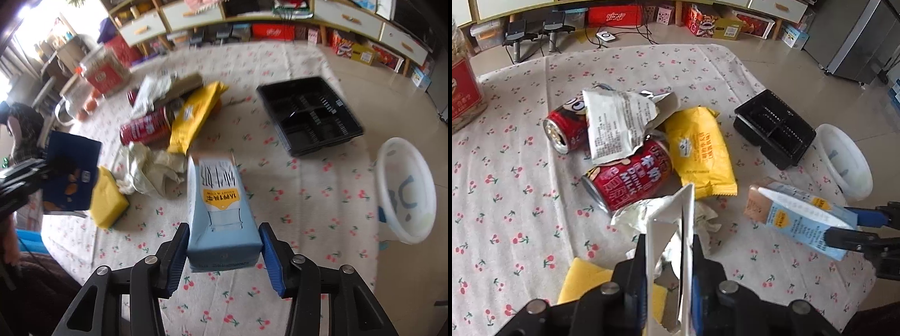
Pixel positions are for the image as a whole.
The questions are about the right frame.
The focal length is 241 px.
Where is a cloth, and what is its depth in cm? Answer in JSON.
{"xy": [763, 275], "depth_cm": 24.4}
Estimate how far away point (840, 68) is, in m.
1.250
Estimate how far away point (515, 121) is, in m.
0.273
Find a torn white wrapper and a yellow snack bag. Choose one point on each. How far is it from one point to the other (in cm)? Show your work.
Torn white wrapper: pixel (616, 124), depth ≈ 23.3 cm
Yellow snack bag: pixel (704, 151), depth ≈ 26.6 cm
Offset across the image ≈ 9.5 cm
Depth offset = 26.6 - 23.3 = 3.3 cm
Straight-line distance = sqrt(offset across the image^2 + depth offset^2) = sqrt(9.5^2 + 3.3^2) = 10.1 cm
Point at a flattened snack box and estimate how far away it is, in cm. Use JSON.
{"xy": [669, 288], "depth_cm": 22.1}
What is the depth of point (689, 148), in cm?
27.0
